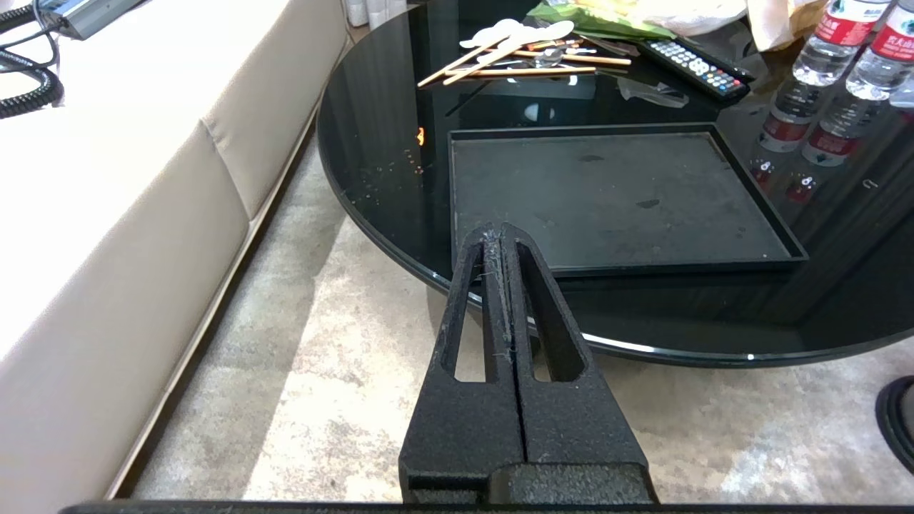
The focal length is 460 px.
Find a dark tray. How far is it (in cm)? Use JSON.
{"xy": [636, 198], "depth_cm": 53.6}
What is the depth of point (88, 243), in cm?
54.7
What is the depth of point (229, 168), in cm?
82.4
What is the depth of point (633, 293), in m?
0.448
